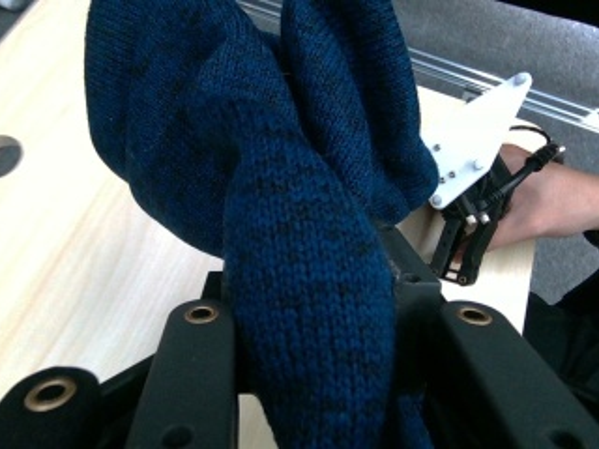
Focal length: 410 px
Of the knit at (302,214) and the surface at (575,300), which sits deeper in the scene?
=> surface at (575,300)
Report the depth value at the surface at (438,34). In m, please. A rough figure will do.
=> 1.40
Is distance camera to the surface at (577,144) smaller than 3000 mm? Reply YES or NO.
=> YES
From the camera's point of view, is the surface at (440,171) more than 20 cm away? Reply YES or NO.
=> YES
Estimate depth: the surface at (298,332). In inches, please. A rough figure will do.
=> 3
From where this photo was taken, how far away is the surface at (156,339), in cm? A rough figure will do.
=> 33
